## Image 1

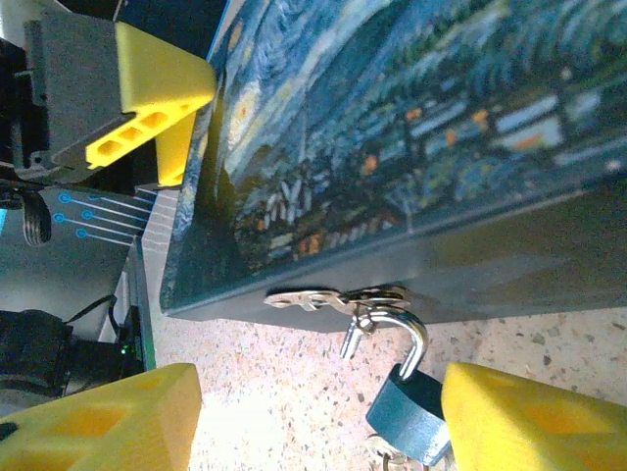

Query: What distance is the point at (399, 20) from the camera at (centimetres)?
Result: 6.5 cm
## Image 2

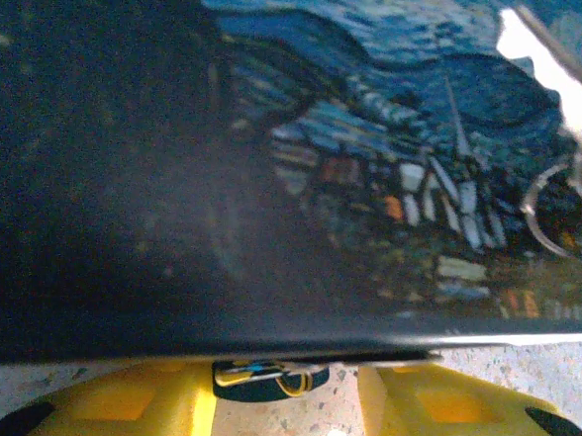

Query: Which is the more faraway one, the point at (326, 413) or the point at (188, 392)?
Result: The point at (326, 413)
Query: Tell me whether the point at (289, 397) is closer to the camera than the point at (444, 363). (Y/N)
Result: Y
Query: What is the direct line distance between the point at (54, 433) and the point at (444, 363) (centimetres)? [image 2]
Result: 12.6 cm
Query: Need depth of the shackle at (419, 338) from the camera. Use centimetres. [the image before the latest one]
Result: 10.0 cm
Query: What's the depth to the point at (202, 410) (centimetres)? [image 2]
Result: 7.8 cm
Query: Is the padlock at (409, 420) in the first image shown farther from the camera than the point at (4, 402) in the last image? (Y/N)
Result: Y
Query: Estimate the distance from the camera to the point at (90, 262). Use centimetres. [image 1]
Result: 69.8 cm
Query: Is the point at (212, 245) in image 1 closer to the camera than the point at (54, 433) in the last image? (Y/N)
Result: N
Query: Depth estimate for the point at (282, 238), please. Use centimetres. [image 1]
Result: 7.9 cm
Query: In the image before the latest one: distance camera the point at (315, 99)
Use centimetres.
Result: 8.3 cm
